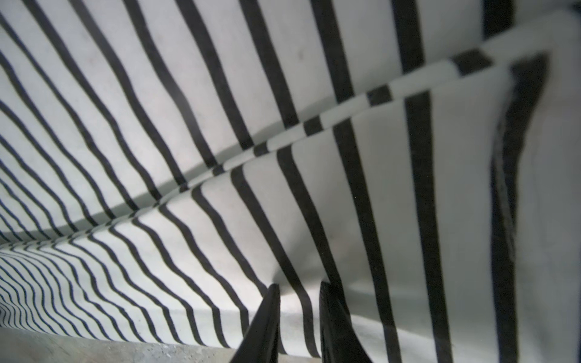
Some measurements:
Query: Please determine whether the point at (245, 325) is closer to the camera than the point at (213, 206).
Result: no
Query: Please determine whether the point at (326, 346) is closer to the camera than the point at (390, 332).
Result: yes
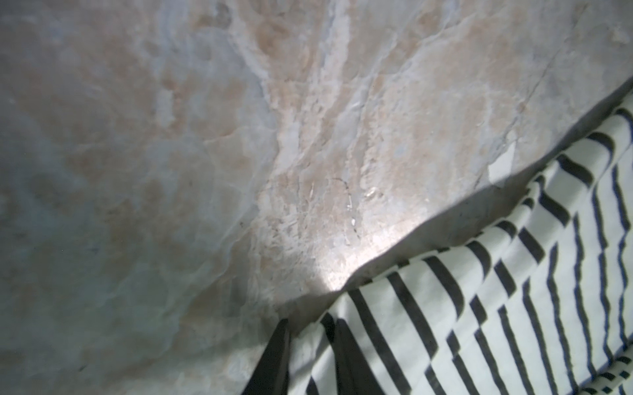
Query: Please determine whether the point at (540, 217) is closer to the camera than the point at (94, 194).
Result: no
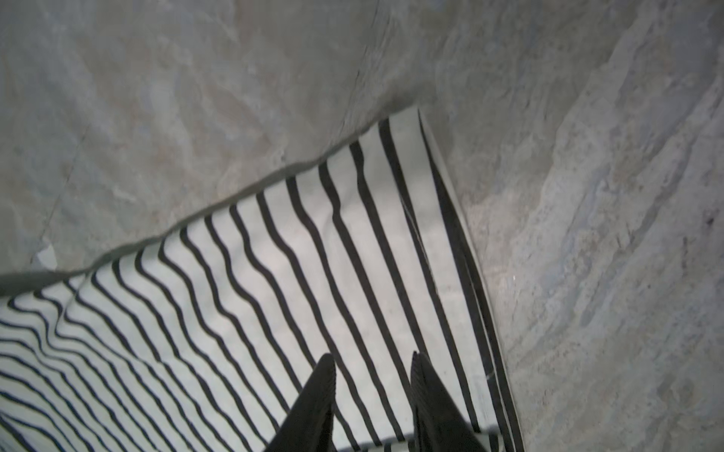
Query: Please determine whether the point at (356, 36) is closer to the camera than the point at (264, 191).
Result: yes
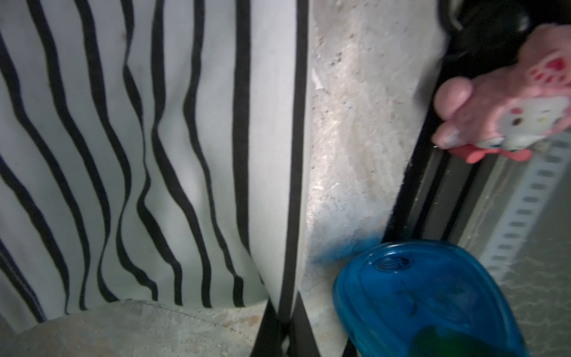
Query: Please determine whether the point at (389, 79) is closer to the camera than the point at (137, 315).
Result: yes
